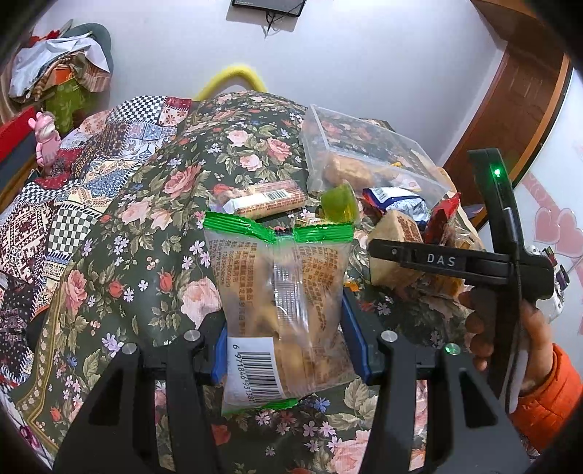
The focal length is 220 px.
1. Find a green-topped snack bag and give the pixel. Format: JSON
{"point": [281, 302]}
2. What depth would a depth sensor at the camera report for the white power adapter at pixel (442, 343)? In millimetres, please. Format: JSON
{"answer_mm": null}
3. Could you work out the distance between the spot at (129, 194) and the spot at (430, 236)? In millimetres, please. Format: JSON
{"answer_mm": 416}
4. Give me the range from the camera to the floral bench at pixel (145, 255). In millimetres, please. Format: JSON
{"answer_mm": 199}
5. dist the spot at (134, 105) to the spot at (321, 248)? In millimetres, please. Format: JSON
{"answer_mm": 906}
